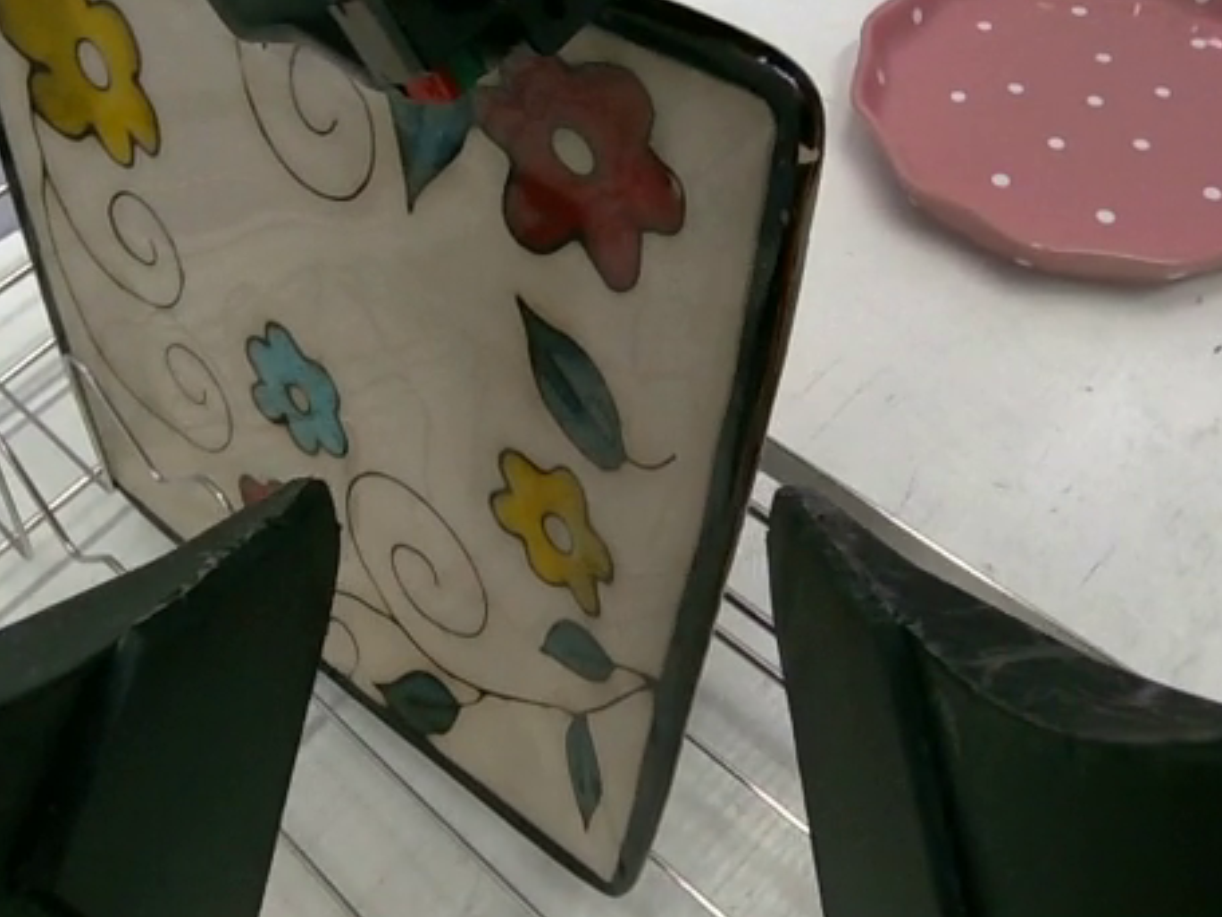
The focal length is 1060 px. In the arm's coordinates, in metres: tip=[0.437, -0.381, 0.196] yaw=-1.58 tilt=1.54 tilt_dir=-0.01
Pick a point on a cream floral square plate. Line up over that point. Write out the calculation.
Cream floral square plate: at (494, 312)
Spot straight below the gripper: (588, 742)
Offset right in the picture: about -0.011 m
Offset up in the picture: about 0.044 m
Picture right, in the arm's axes = (cos(yaw), sin(yaw)) = (cos(-1.58), sin(-1.58)) = (-0.009, -1.000)
Picture up, in the arm's axes = (-sin(yaw), cos(yaw)) = (1.000, -0.009)
Move = offset right * picture right + offset up * picture up = -0.011 * (-0.009, -1.000) + 0.044 * (1.000, -0.009) = (0.044, 0.011) m
New position = tip + move = (0.437, -0.381) + (0.044, 0.011) = (0.481, -0.370) m
Distance to move = sqrt(0.044^2 + 0.011^2) = 0.045 m
Lined up to begin with (within 0.02 m)? 0.045 >= 0.02, so no
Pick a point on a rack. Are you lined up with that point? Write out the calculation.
Rack: at (411, 907)
Spot straight below the gripper: (588, 742)
Offset right in the picture: about -0.054 m
Offset up in the picture: about -0.016 m
Picture right, in the arm's axes = (cos(yaw), sin(yaw)) = (cos(-1.58), sin(-1.58)) = (-0.009, -1.000)
Picture up, in the arm's axes = (-sin(yaw), cos(yaw)) = (1.000, -0.009)
Move = offset right * picture right + offset up * picture up = -0.054 * (-0.009, -1.000) + (-0.016) * (1.000, -0.009) = (-0.016, 0.054) m
New position = tip + move = (0.437, -0.381) + (-0.016, 0.054) = (0.421, -0.327) m
Distance to move = sqrt((-0.016)^2 + 0.054^2) = 0.056 m
Lined up (within 0.02 m)? 0.056 >= 0.02, so no
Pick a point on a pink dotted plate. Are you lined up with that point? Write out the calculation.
Pink dotted plate: at (1102, 111)
Spot straight below the gripper: (588, 742)
Offset right in the picture: about 0.208 m
Offset up in the picture: about 0.277 m
Picture right, in the arm's axes = (cos(yaw), sin(yaw)) = (cos(-1.58), sin(-1.58)) = (-0.009, -1.000)
Picture up, in the arm's axes = (-sin(yaw), cos(yaw)) = (1.000, -0.009)
Move = offset right * picture right + offset up * picture up = 0.208 * (-0.009, -1.000) + 0.277 * (1.000, -0.009) = (0.275, -0.210) m
New position = tip + move = (0.437, -0.381) + (0.275, -0.210) = (0.712, -0.591) m
Distance to move = sqrt(0.275^2 + (-0.210)^2) = 0.346 m
Lined up (within 0.02 m)? 0.346 >= 0.02, so no
